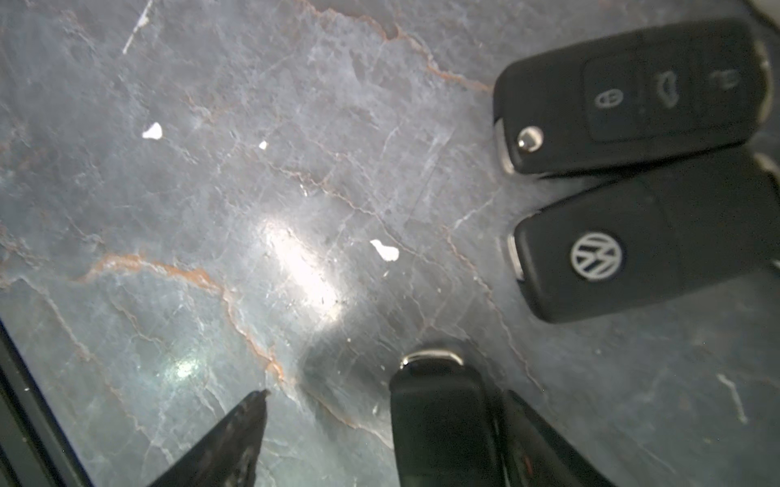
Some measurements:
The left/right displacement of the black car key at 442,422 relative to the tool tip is 18mm right.
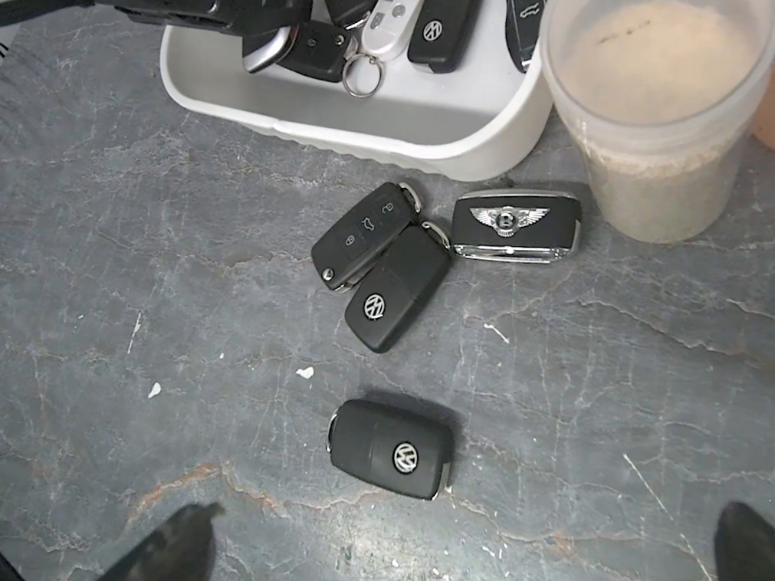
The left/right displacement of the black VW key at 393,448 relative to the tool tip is 36mm left.
